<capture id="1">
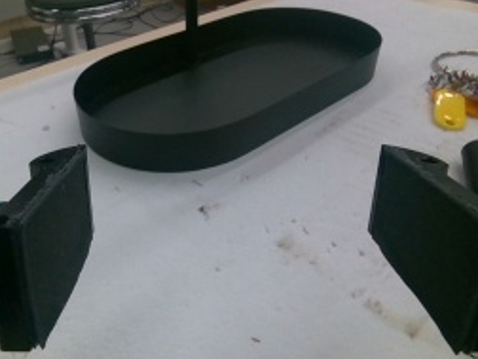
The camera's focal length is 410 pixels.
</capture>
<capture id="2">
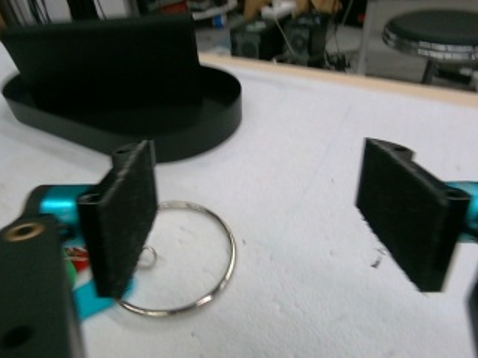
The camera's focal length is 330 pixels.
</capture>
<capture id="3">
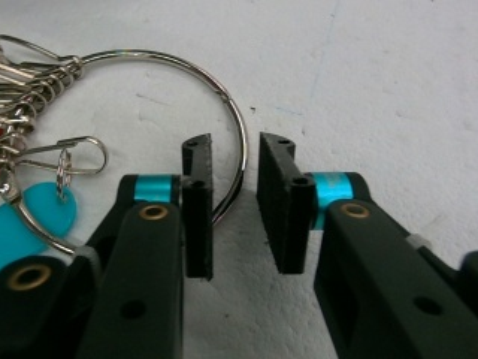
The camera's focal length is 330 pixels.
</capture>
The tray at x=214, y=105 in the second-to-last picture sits 35.2 centimeters from the camera.
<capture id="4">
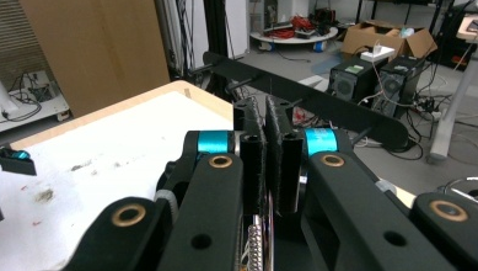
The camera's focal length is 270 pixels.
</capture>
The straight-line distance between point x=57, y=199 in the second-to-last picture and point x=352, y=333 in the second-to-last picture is 9.1 centimeters.
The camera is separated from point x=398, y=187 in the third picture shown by 11.4 centimeters.
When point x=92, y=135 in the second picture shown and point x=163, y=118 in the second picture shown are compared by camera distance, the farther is point x=163, y=118 in the second picture shown.
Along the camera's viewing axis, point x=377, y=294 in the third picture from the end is 17.8 centimeters out.
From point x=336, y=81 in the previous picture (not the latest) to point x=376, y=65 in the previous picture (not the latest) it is 1.9 centimeters.
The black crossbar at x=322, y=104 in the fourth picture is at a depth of 24.2 centimeters.
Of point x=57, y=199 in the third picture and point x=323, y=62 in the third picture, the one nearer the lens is point x=57, y=199 in the third picture.
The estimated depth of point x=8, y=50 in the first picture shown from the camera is 199.2 centimeters.
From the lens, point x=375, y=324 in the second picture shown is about 16.6 centimeters away.
